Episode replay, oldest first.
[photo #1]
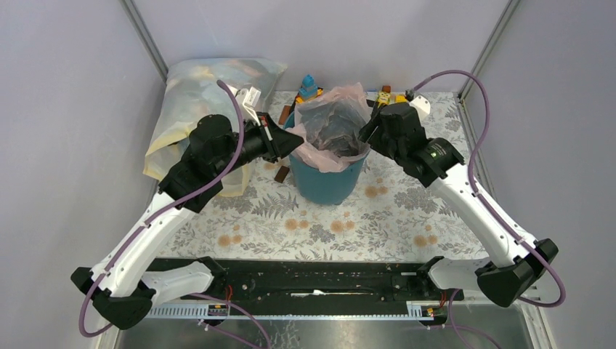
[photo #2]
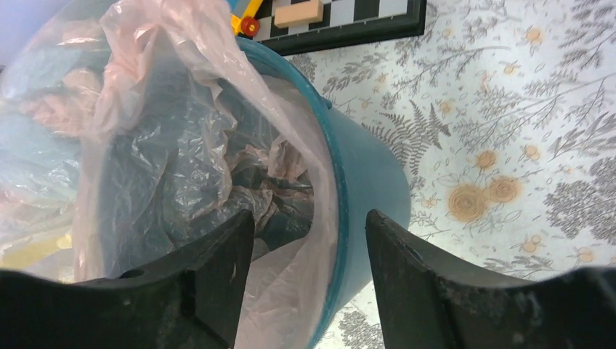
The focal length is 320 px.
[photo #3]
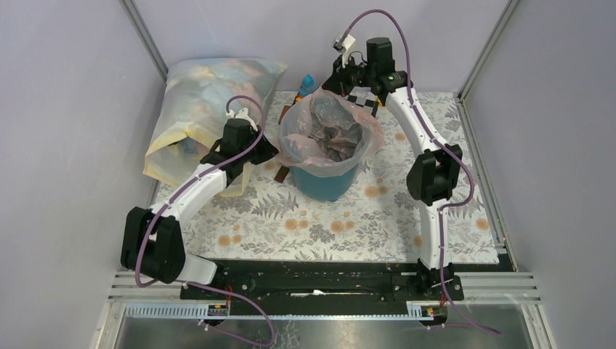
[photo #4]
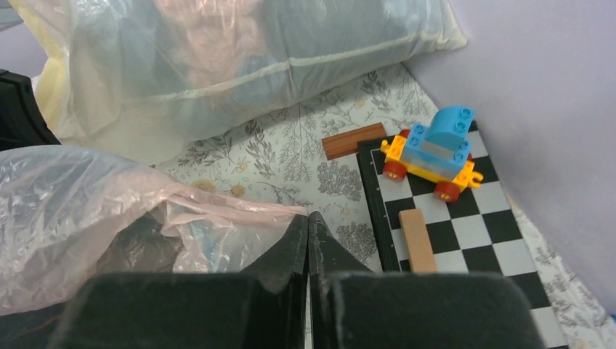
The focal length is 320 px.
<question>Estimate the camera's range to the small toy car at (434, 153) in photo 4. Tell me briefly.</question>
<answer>About 32.3 cm.</answer>
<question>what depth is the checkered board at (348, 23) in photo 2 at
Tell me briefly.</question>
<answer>Maybe 42.5 cm.</answer>
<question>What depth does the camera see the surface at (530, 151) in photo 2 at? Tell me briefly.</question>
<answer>34.6 cm or so.</answer>
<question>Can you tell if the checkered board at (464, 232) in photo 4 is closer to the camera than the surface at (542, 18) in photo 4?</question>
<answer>No</answer>
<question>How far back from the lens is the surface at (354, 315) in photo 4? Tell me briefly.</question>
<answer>It's roughly 3.0 cm from the lens.</answer>
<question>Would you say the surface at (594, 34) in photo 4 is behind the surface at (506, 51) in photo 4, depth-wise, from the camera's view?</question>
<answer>No</answer>
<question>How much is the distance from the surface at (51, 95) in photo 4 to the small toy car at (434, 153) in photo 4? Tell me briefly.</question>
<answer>They're about 40.6 cm apart.</answer>
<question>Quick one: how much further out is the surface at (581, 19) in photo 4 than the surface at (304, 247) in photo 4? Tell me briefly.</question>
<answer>Around 13.8 cm, I think.</answer>
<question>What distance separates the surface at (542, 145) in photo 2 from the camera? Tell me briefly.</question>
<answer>Roughly 34.1 cm from the viewpoint.</answer>
